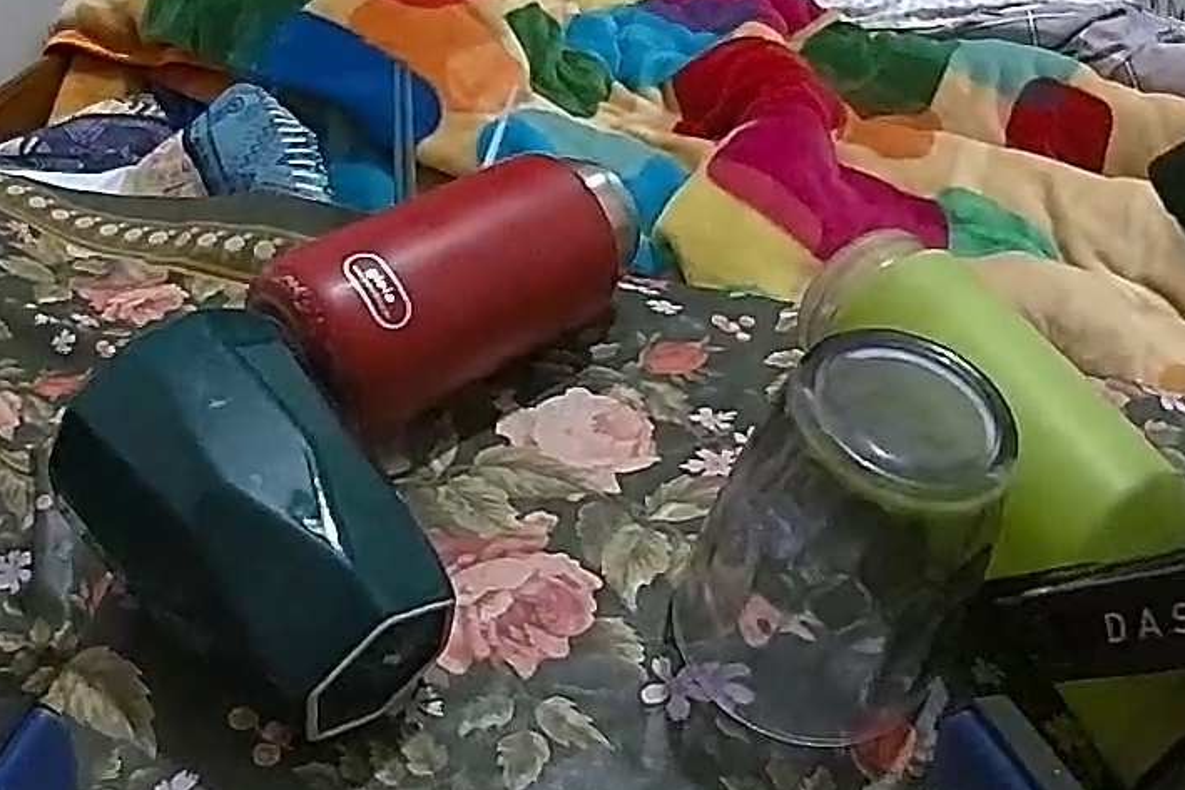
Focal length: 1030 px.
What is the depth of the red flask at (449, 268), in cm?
31.0
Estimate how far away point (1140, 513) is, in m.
0.223
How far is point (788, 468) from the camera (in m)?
0.213
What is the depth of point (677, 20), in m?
0.804
